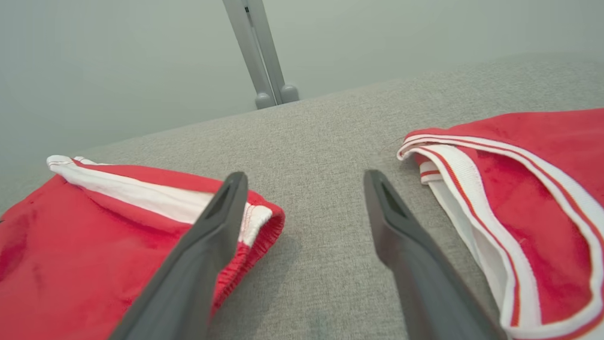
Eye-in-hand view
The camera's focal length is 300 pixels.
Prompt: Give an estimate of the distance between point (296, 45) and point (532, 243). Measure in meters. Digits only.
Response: 0.486

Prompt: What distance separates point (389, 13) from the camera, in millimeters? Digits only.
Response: 503

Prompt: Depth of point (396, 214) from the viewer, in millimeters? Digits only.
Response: 88

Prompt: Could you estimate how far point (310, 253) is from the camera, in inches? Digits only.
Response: 7.5

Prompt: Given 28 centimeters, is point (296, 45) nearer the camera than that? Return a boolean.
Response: false

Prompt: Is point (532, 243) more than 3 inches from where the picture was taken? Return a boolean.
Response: true

